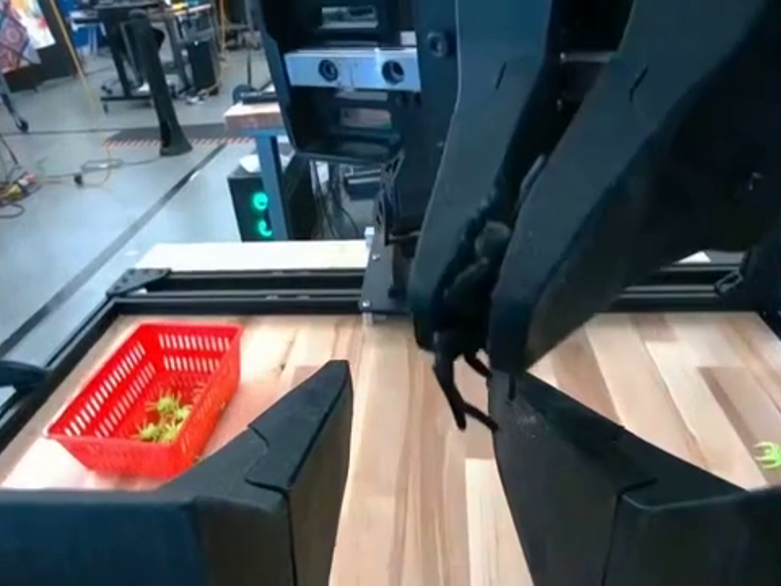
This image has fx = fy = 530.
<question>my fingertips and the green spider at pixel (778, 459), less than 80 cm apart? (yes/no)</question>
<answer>Yes.</answer>
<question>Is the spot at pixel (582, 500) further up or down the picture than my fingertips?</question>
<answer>In the picture, the spot at pixel (582, 500) appears further down.</answer>
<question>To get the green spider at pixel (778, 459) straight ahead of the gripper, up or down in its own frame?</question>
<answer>In gripper coordinates, pointing straight at the green spider at pixel (778, 459) requires the gripper to move down.</answer>
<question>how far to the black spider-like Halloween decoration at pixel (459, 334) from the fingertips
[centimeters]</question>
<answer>The black spider-like Halloween decoration at pixel (459, 334) is 4.8 cm away.</answer>
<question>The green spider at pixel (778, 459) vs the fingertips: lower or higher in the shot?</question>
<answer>The green spider at pixel (778, 459) is lower in the shot.</answer>
